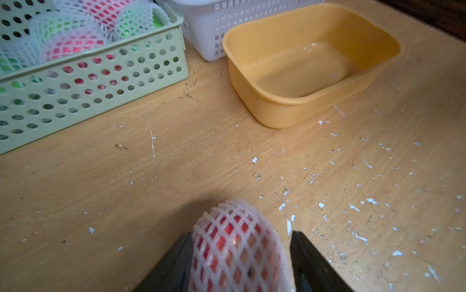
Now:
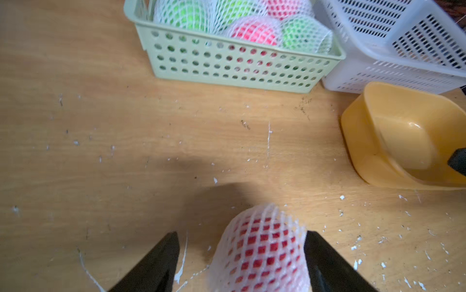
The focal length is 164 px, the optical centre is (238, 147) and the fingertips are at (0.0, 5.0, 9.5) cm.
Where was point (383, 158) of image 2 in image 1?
[267, 100]
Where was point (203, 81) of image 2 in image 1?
[60, 127]
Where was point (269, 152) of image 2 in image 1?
[156, 160]
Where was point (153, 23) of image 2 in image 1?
out of view
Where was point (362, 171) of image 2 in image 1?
[266, 121]
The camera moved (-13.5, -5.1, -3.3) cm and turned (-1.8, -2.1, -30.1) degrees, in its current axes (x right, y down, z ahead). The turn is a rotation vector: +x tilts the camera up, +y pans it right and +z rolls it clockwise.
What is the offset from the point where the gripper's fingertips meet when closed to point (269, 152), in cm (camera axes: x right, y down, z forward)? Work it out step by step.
In image 1: (156, 160)
Lens distortion: small
Without the rotation = (156, 160) rotated by (1.8, 2.1, 30.1) degrees = (169, 114)
Shift in x = 169 - 269 = -100 px
Pixels from centre = 169 - 238 = -69 px
Depth = (focal length × move right - pixels from centre × move ahead) / shift = (164 × (-13.5) - (-69) × (-3.3)) / (-100) = (-2214 - 227.7) / (-100) = -2441.7 / (-100) = 24.4 cm
Right of the camera = (x - centre x) × depth / focal length = (269 - 238) × 24.4 / 164 = 4.6 cm
Down from the camera = (y - centre y) × depth / focal length = (152 - 147) × 24.4 / 164 = 0.7 cm
From the fingertips = (right, down, depth) - fingertips = (4.6, 0.7, 24.4) - (0.0, 5.0, 9.5) = (4.6, -4.3, 14.9) cm
Between the fingers? no
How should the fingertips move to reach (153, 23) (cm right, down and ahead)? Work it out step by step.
In image 1: out of view, so can't triangulate
Depth by eye ≈ 17.9 cm
Right of the camera ≈ -9.3 cm
Down from the camera ≈ -12.7 cm
From the fingertips = (right, down, depth) - fingertips = (-9.3, -12.7, 17.9) - (0.0, 5.0, 9.5) = (-9.3, -17.7, 8.4) cm
Between the fingers? no
